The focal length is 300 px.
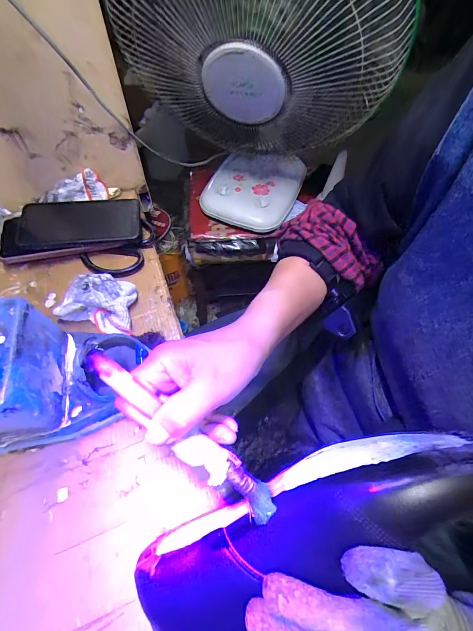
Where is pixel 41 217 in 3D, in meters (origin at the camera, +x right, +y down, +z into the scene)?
(-0.278, -0.140, 0.432)

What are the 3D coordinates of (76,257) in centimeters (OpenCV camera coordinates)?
(-21.9, -8.0, 41.6)

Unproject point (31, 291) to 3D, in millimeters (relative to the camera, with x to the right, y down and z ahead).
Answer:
(-266, -31, 393)

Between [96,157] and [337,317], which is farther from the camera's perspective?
[96,157]

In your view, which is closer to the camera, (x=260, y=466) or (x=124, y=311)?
(x=124, y=311)

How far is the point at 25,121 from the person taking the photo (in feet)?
1.237

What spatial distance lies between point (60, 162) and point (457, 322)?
0.506 meters

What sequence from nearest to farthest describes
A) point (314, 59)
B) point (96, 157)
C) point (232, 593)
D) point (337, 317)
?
point (232, 593), point (337, 317), point (314, 59), point (96, 157)

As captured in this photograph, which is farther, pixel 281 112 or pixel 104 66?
pixel 281 112

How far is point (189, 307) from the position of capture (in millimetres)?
1157

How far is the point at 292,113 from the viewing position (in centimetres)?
46.3

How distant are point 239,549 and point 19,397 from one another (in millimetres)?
189

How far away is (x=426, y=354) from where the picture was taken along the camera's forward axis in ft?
0.788

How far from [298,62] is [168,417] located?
1.549 feet

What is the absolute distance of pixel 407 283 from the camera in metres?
0.244

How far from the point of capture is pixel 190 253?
70.9 centimetres

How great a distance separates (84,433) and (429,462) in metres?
0.290

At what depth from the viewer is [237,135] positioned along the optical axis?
56.7 cm

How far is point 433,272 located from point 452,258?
0.016 meters

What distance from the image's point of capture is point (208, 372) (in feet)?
0.647

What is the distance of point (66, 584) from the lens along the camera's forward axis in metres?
0.250

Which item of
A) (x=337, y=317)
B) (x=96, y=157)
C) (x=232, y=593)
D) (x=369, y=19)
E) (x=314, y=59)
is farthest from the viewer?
(x=96, y=157)

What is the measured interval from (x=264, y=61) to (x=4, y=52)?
0.297 metres
